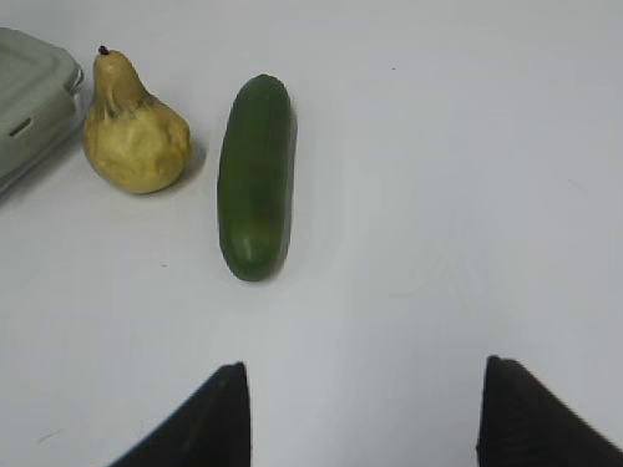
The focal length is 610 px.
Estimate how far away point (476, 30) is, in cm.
54.6
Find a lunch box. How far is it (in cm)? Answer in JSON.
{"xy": [14, 106], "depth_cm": 39.8}
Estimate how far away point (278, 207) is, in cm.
38.9
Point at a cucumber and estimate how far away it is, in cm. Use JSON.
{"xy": [256, 176], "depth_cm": 38.9}
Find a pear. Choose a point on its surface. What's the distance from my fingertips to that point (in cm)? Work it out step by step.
Where the fingertips would meet: pixel (365, 404), depth ≈ 12.1 cm
Pear: pixel (132, 132), depth ≈ 38.6 cm
Forward = object depth - fingertip depth = 38.6 - 12.1 = 26.5 cm
Right of the fingertips ≈ -14.9 cm
Down from the fingertips ≈ -11.6 cm
Straight-line distance = sqrt(forward^2 + right^2 + down^2) = sqrt(26.5^2 + (-14.9)^2 + (-11.6)^2) = 32.5 cm
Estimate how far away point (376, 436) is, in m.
0.33
